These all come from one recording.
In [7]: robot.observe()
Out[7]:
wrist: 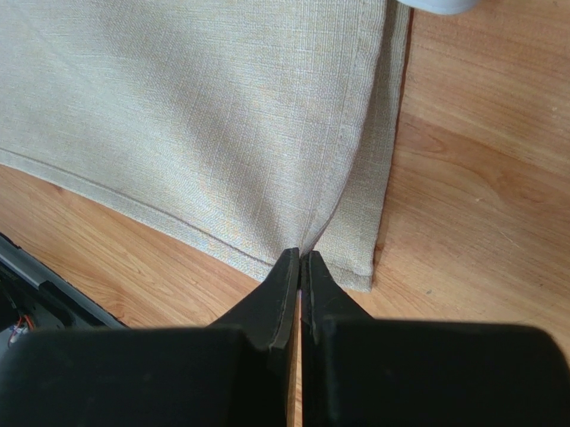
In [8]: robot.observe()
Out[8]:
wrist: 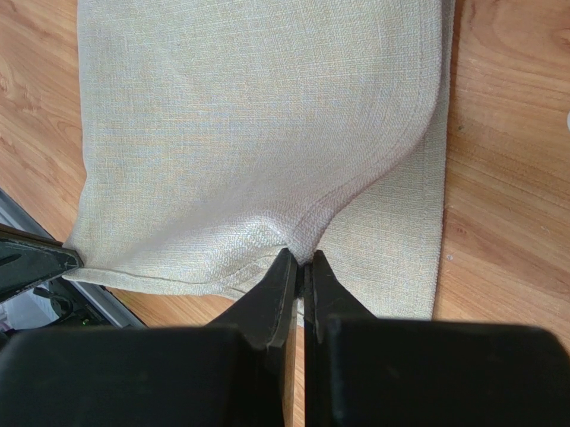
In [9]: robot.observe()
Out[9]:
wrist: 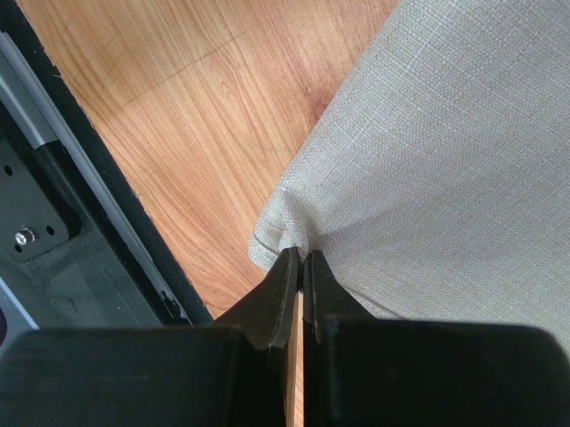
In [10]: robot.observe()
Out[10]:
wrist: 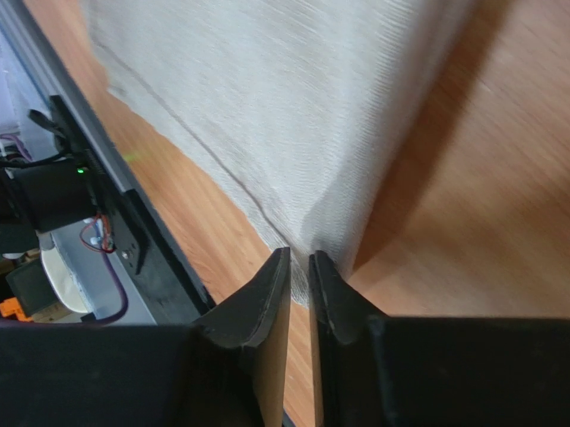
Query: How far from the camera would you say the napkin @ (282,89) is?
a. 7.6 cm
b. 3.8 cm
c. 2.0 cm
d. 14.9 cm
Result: d.
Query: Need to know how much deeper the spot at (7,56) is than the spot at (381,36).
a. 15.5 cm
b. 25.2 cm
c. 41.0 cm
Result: c.
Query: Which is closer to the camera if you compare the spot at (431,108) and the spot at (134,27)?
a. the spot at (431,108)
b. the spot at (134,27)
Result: a.
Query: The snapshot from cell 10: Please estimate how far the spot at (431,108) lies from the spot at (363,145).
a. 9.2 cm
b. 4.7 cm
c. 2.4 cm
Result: c.
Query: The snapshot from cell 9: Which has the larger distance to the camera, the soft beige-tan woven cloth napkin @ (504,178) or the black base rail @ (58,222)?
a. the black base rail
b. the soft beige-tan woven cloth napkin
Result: a.
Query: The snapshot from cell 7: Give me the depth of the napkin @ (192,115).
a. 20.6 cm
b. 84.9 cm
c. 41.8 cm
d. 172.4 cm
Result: a.
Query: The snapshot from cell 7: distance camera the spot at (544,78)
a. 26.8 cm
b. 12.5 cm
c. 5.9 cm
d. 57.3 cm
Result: b.
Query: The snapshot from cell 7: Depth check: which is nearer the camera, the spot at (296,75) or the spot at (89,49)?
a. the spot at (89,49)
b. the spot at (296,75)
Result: b.
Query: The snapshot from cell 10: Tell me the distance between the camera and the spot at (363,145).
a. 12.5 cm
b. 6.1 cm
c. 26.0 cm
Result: a.
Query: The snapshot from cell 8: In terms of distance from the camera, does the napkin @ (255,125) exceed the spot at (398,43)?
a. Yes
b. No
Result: a.
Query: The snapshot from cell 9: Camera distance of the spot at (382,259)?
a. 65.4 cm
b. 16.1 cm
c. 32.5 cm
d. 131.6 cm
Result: b.
